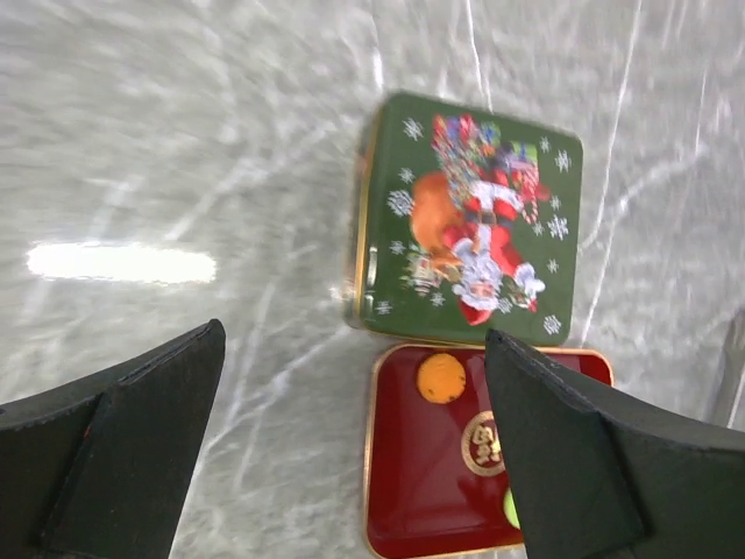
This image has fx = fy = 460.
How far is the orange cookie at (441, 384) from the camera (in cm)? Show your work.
Actual size ~ 4.1 cm
Endpoints: (441, 353), (441, 403)
Apparent size = 403 - 353 = 50 px
Distance from the camera = focal length * actual size / apparent size = 460 * 4.1 / 50 = 37.7 cm
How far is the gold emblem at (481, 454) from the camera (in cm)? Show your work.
Actual size ~ 5.2 cm
Endpoints: (473, 417), (486, 475)
Apparent size = sqrt((486 - 473)**2 + (475 - 417)**2) = 59 px
Distance from the camera = focal length * actual size / apparent size = 460 * 5.2 / 59 = 40.5 cm
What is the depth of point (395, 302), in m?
0.31
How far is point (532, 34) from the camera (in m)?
0.44
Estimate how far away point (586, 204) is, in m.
0.45
